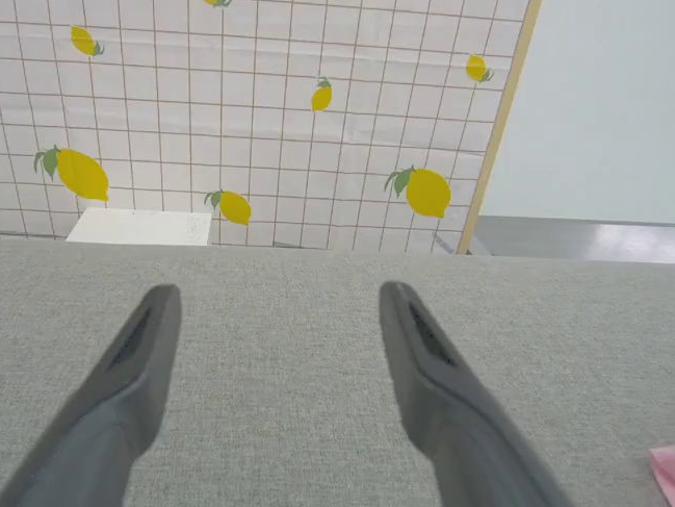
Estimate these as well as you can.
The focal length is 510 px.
Point (225, 300) — depth in inches? Digits only.
=> 11.9
Point (0, 179) — depth in inches? Digits only.
=> 30.1
Point (352, 431) — depth in inches? Digits only.
=> 8.9
